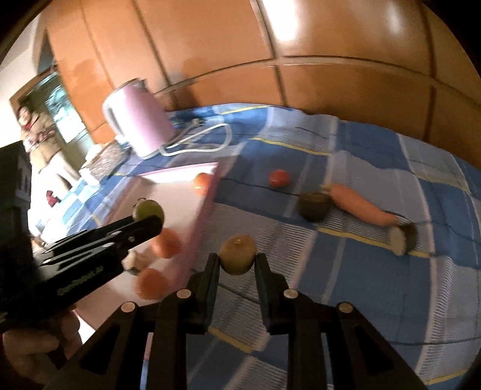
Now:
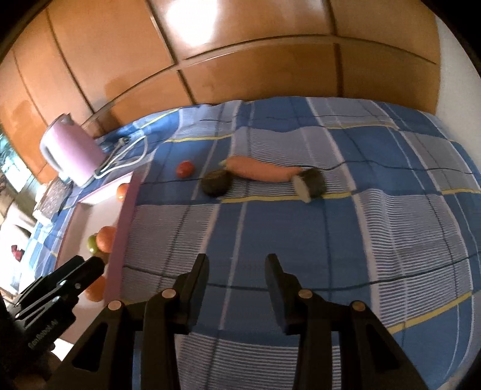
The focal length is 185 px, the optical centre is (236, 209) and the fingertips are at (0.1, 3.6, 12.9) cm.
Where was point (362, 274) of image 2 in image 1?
[420, 334]
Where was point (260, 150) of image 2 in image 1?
[358, 182]
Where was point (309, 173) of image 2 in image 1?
[410, 229]
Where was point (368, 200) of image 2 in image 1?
[442, 266]
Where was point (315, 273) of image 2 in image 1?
[390, 326]
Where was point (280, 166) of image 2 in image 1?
[379, 209]
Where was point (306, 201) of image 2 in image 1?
[396, 254]
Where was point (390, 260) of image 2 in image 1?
[441, 326]
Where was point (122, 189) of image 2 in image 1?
[201, 179]
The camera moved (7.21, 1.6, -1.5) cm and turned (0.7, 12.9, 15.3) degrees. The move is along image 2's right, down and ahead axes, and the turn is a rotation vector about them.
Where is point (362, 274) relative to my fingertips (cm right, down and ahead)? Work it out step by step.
Same point in image 1: (420, 334)
Lens distortion: too large to triangulate
Depth by eye ≈ 12.8 cm
Right of the camera ≈ 11.2 cm
Down from the camera ≈ 5.8 cm
Offset = (right, down, depth) - fingertips = (11.2, 5.8, 12.8) - (0.1, 3.6, 12.9) = (11.1, 2.2, -0.1) cm
Would the fingertips close on that exact spot? no
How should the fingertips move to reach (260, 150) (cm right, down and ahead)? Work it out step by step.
Same point in image 1: (358, 182)
Lens distortion: too large to triangulate
Depth by eye ≈ 26.4 cm
Right of the camera ≈ 3.6 cm
Down from the camera ≈ -8.8 cm
Offset = (right, down, depth) - fingertips = (3.6, -8.8, 26.4) - (0.1, 3.6, 12.9) = (3.5, -12.4, 13.5) cm
Would the fingertips close on that exact spot? no
